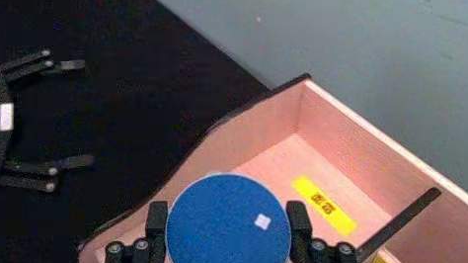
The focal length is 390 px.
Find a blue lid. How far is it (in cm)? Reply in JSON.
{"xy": [227, 233], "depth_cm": 15.1}
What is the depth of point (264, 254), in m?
0.147
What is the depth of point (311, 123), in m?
0.288
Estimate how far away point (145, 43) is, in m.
0.560
